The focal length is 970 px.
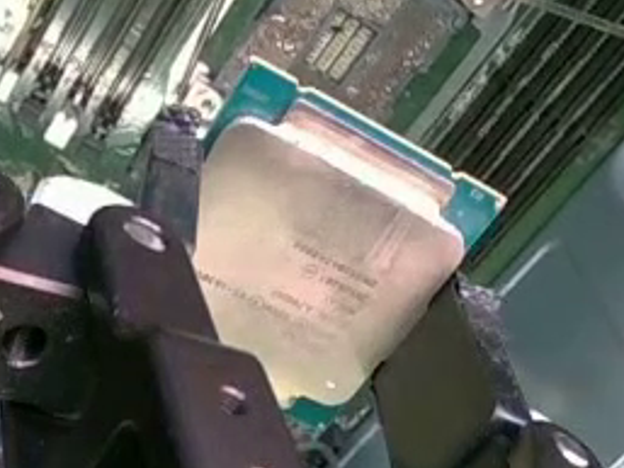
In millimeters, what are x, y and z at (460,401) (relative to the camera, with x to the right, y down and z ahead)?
(21, 24, 135)

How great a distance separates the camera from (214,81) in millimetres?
290

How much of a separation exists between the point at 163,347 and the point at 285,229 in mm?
60

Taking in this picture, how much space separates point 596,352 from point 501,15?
99 millimetres

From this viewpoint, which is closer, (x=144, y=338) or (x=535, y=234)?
(x=144, y=338)

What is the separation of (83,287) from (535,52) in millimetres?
217

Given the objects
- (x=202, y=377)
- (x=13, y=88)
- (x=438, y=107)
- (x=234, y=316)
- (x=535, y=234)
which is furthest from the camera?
(x=535, y=234)

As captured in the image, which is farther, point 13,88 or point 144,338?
point 13,88

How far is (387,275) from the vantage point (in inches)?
5.90

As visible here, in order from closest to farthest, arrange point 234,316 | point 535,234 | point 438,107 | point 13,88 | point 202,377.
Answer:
point 202,377, point 234,316, point 13,88, point 438,107, point 535,234

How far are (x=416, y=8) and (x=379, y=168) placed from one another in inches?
5.92

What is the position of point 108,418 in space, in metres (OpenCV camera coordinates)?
(-0.019, 0.017, 0.089)

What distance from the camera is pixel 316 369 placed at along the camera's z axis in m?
0.16

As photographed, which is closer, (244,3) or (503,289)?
(244,3)

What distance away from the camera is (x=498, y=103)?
298 millimetres

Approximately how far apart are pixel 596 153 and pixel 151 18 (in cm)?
14.2

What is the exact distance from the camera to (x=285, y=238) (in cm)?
14.5

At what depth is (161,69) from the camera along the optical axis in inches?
11.35

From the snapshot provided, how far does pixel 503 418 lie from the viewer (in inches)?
5.00

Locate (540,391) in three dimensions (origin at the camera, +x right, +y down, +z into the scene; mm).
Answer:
(65, 46, 280)

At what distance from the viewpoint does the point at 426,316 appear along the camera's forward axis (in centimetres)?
15.4

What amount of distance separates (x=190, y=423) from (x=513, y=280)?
0.26 m

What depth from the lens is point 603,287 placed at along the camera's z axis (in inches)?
11.06
